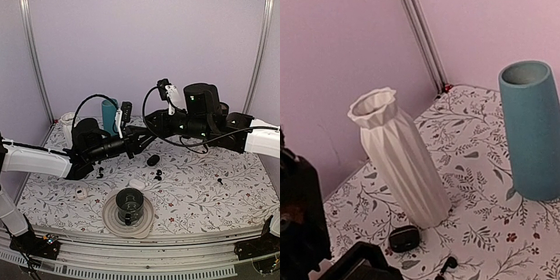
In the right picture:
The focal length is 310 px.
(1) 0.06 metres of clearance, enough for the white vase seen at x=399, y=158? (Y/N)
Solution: N.
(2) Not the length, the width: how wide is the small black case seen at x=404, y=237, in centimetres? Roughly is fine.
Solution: Maybe 6 centimetres.
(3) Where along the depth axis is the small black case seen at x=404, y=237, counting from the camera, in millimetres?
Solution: Depth: 499 millimetres.
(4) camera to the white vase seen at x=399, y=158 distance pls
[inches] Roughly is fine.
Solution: About 16 inches from the camera.
